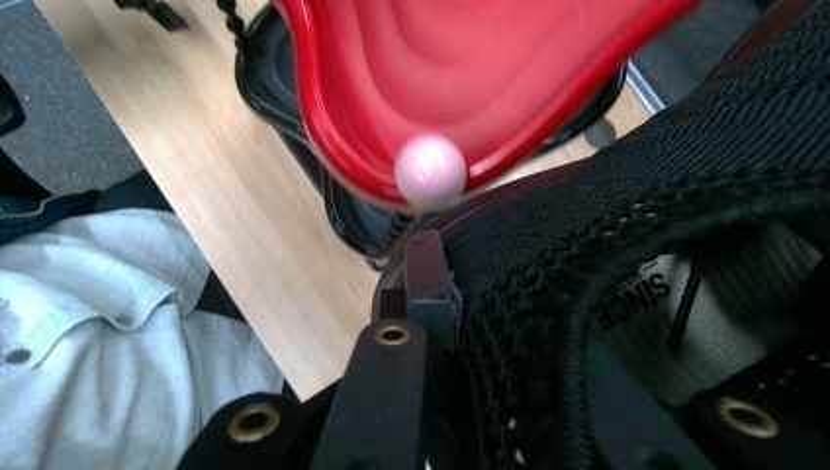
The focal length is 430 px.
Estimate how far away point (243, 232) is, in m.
0.502
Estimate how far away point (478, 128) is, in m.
0.211
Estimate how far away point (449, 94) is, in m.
0.213
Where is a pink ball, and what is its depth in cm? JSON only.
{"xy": [431, 171], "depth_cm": 18.9}
